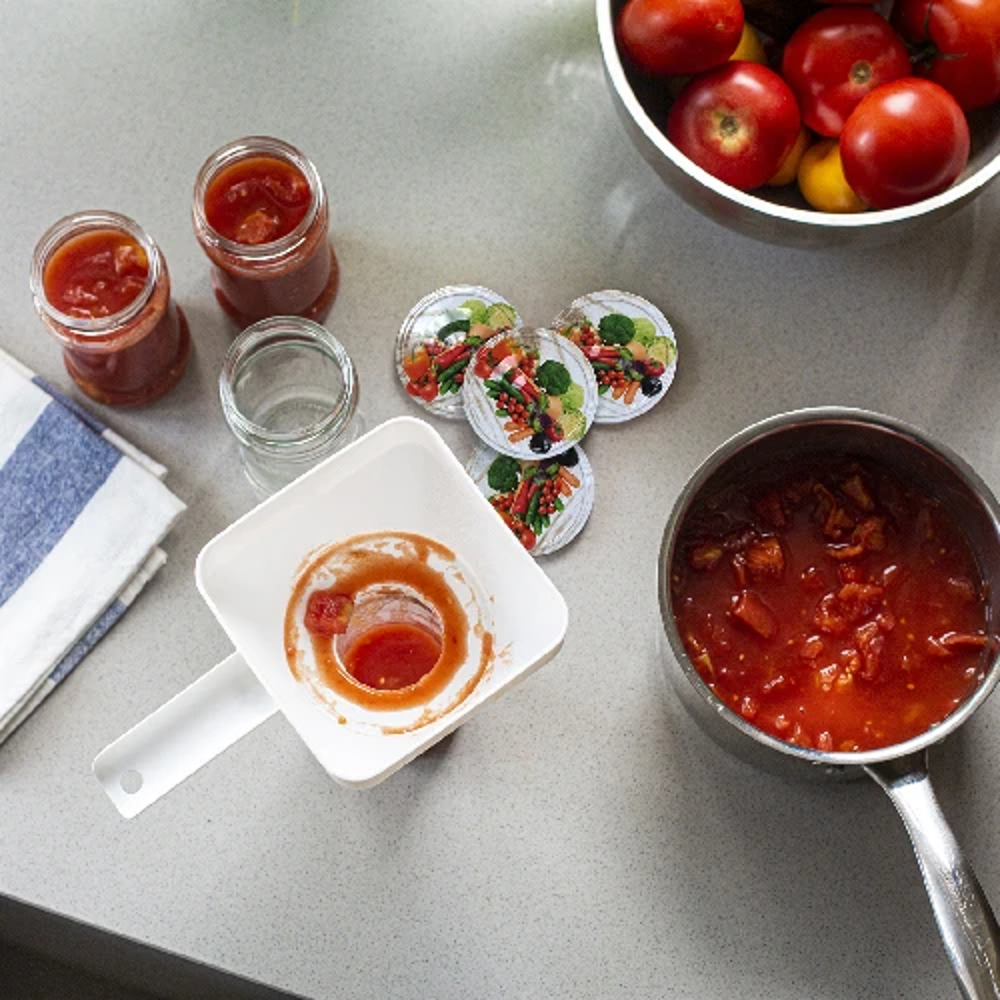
the white plastic funnel_width (cm)	13.6
the red tomato at (841,65) z distance from camera (cm)	112.4
the vegetable pattern lid at (531,395) depth from viewpoint (cm)	118.9
the glass mason jar at (101,333) length (cm)	10.0
the vegetable pattern lid at (531,395) aperture needed (cm)	7.0
required jaw opening for the glass mason jar at (101,333) (cm)	6.4
